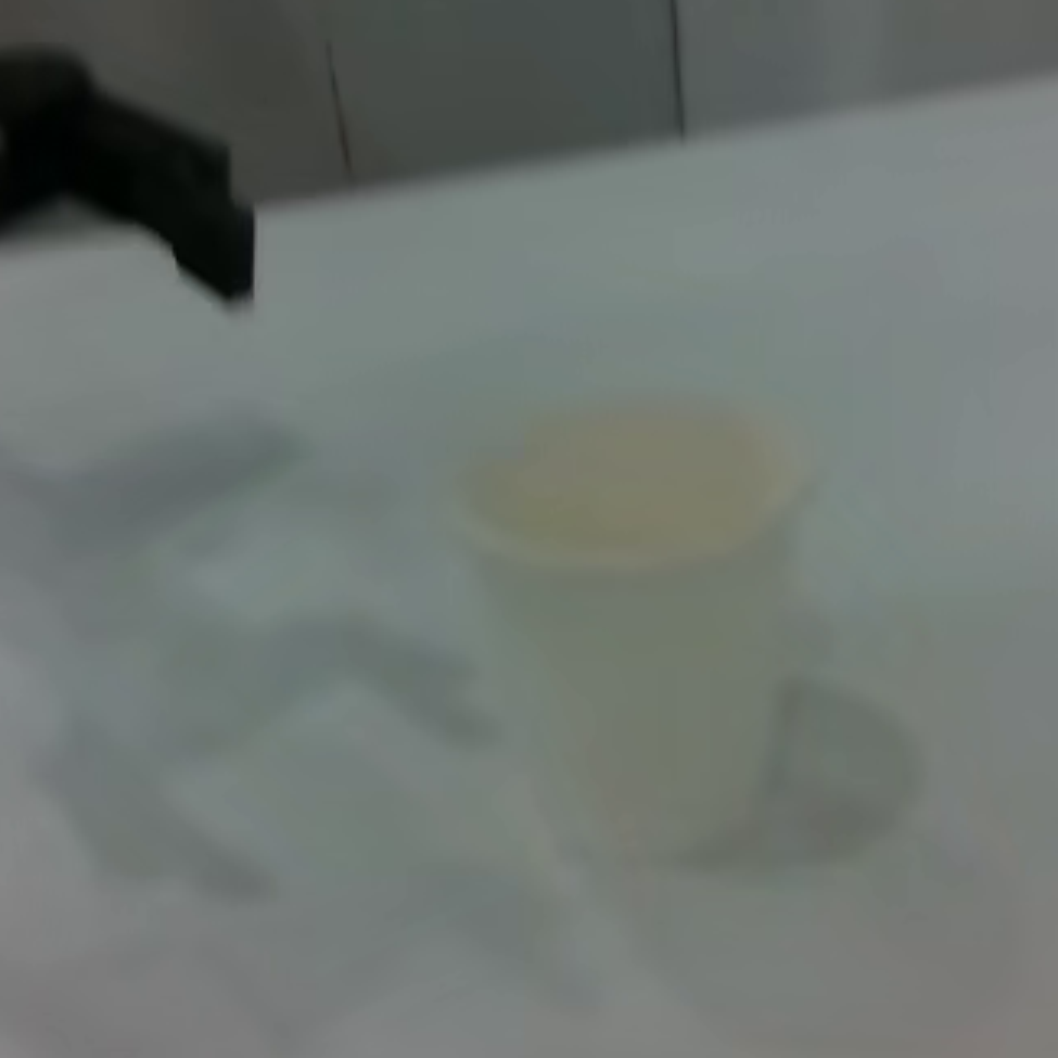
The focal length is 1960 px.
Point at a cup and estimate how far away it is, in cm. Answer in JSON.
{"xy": [639, 626], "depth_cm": 39.0}
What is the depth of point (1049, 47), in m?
1.433
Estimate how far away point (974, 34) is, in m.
1.483
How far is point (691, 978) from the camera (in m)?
0.401
